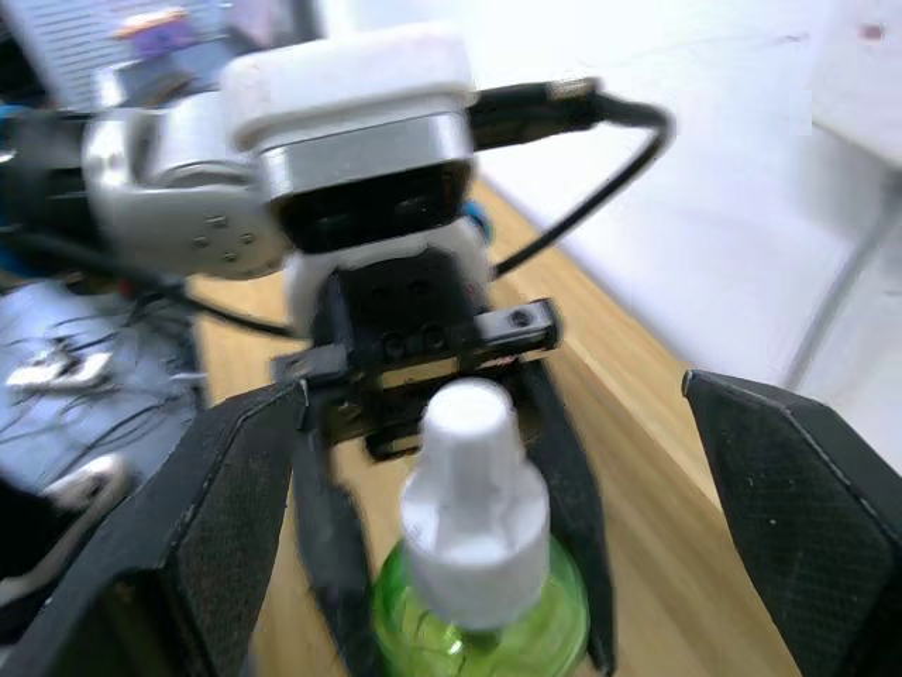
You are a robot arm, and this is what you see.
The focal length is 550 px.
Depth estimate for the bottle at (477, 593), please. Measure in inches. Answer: 3.4 inches
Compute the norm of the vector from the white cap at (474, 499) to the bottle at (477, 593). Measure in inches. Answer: 0.6 inches
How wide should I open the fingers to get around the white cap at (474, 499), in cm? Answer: 2.3 centimeters
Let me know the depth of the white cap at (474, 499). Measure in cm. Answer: 8.3 centimeters
